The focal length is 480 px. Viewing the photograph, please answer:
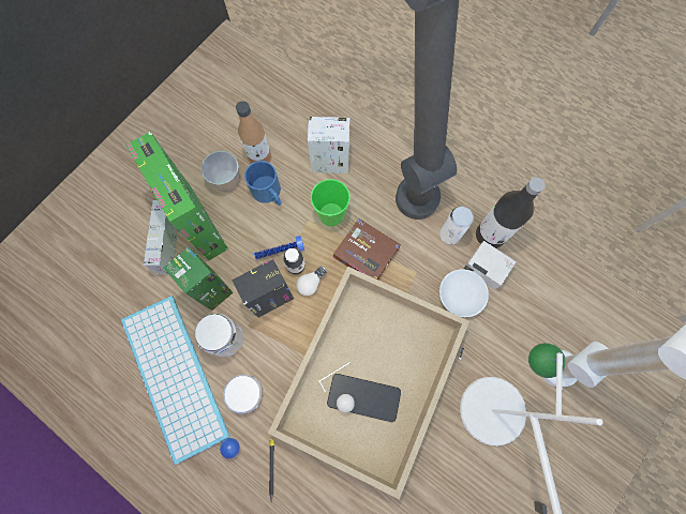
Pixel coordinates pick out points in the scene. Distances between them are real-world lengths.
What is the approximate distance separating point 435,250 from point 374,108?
109.8 centimetres

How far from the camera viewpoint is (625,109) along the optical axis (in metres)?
2.089

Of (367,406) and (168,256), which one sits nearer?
(367,406)

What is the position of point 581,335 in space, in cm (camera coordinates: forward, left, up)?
(113.9, -56.5, -18.7)

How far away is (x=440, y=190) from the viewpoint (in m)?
1.242

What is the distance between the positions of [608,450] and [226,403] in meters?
0.855

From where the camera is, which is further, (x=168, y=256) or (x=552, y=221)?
(x=552, y=221)

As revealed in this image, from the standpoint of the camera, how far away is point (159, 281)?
46.34 inches

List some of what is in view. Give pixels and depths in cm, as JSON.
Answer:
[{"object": "can", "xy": [243, 394], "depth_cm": 106.9}, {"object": "cup", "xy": [221, 170], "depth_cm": 125.0}, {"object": "bottle", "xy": [252, 135], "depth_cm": 111.7}, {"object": "box", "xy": [367, 250], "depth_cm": 116.4}]

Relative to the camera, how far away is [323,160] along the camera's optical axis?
1.187 meters

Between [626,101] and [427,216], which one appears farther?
[626,101]

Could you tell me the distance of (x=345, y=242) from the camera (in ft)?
3.837

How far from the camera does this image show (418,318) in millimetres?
1147

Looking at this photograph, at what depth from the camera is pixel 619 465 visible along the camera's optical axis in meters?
1.060

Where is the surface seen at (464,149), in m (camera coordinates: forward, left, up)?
(2.038, -0.516, 0.457)

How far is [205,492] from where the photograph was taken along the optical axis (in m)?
1.047

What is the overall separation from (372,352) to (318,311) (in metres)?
0.161

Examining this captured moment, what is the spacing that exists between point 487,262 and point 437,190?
0.220m
